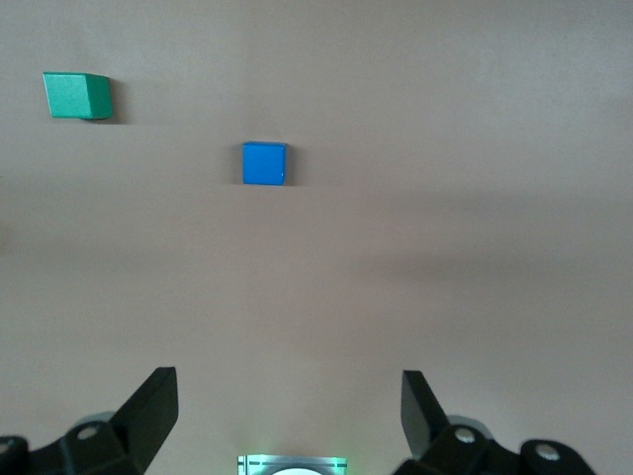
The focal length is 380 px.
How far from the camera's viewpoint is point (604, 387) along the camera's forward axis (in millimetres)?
642

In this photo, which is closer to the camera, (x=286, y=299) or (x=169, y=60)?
(x=169, y=60)

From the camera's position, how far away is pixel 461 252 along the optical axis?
56.2 cm

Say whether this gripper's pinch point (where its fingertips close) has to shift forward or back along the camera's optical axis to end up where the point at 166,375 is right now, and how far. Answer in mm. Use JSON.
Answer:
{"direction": "back", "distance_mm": 23}

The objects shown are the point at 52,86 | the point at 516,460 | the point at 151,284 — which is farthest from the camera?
the point at 151,284

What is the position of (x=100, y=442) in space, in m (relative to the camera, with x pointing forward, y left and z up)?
(0.102, 0.059, -0.055)

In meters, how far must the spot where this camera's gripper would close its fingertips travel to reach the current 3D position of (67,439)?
0.08

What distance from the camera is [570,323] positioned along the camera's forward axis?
0.60 meters

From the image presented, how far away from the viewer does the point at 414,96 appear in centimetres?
49.2

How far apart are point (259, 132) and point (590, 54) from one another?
0.43m

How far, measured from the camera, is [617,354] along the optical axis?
62.2 cm

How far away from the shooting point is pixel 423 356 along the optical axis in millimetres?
618

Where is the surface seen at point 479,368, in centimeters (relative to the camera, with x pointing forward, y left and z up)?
(62.7, -26.4, -21.3)

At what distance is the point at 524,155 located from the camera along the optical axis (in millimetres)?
518

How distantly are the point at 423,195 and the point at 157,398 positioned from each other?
0.47 m

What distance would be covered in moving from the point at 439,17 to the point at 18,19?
508mm

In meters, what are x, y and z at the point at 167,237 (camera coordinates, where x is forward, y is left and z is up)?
(0.548, 0.217, 0.001)

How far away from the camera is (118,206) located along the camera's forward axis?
53.2 centimetres

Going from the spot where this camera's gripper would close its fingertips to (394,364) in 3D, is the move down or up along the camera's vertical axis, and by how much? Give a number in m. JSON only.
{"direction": "down", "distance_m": 0.145}

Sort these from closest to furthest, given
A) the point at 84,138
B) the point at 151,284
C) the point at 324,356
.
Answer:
1. the point at 84,138
2. the point at 151,284
3. the point at 324,356

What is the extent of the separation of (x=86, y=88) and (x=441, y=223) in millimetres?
482

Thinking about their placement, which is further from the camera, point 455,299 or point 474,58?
point 455,299

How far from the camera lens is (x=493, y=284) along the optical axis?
1.897 feet

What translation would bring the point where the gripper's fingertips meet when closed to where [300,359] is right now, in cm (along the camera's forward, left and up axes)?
(45.3, 2.0, -13.5)

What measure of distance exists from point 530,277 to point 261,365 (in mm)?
441

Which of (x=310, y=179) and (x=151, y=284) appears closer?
(x=310, y=179)

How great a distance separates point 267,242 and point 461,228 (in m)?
0.28
